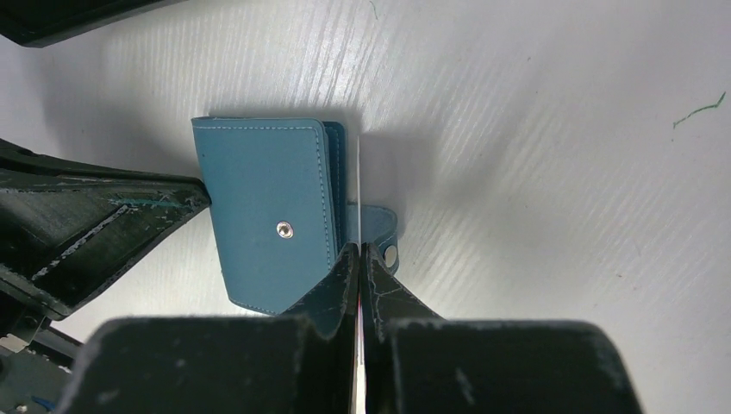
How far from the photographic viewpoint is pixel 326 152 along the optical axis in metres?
0.159

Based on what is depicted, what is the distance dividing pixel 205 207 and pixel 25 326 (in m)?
0.088

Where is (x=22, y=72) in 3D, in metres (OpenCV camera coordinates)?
(-0.194, -0.077, 0.210)

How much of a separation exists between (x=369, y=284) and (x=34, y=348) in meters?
0.374

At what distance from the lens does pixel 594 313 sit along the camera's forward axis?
0.173 meters

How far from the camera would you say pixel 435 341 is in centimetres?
3.3

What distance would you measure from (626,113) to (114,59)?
9.37 inches

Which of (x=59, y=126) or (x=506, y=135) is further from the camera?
(x=59, y=126)

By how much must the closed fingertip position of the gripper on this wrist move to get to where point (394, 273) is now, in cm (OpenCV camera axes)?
(1.8, 1.7, 4.4)

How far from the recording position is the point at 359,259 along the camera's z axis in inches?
4.89

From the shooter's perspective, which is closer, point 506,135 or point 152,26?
point 506,135

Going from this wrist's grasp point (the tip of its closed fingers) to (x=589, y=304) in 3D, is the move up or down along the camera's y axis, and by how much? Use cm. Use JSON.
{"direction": "down", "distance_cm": 2.8}

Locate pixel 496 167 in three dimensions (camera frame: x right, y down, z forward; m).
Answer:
(0.057, -0.018, 0.161)

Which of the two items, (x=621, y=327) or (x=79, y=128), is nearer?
(x=621, y=327)

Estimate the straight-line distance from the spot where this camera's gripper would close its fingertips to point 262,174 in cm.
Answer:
6.1

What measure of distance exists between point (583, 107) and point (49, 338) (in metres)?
0.414

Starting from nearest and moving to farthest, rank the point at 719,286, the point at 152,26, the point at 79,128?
1. the point at 719,286
2. the point at 152,26
3. the point at 79,128

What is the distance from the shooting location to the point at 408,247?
0.186m

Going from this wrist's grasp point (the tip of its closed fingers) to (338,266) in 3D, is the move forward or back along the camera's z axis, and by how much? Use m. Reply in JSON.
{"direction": "back", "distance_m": 0.035}

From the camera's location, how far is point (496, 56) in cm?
14.5

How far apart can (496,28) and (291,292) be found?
0.152 metres

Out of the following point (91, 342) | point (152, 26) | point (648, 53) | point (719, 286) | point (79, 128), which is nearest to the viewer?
point (91, 342)

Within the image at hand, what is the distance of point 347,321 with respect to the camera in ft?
0.248

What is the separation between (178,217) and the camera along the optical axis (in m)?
0.190

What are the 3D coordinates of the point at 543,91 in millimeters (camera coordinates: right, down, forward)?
(70, -46, 145)

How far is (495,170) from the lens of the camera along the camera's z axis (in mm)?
161

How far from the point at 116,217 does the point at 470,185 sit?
166 millimetres
